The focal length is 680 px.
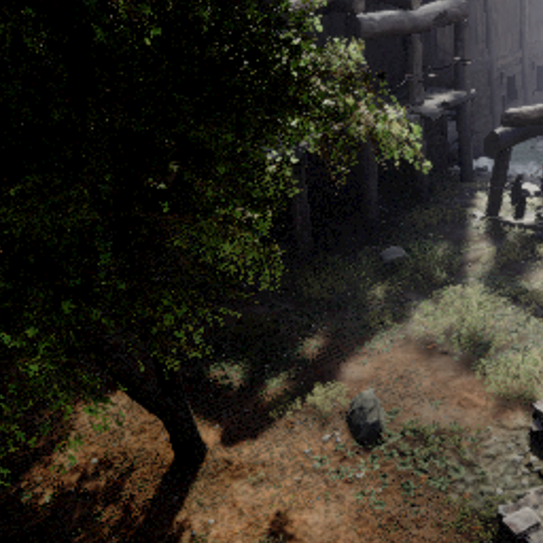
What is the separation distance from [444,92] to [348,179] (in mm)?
3778

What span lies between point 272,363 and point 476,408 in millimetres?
4320

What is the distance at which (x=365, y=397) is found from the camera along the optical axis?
1178cm

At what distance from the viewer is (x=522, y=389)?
39.3ft

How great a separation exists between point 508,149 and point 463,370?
7.31 m

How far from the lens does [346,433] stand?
11696mm

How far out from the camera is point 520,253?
16170 millimetres

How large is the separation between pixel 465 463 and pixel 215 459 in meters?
4.28

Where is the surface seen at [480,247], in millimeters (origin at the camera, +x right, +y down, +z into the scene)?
(5317, -632, 17188)

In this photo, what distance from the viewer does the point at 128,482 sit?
37.8 feet

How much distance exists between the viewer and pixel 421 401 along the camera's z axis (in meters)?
12.1

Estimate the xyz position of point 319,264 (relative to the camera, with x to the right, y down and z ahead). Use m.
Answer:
(1.27, -0.12, 17.94)

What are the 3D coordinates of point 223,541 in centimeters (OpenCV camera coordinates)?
(-75, 403, 988)

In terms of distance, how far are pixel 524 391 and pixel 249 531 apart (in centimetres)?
550

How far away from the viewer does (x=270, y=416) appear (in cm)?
1244

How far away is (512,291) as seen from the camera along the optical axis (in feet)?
49.2

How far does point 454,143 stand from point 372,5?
363 inches

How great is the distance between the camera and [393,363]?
1341 centimetres
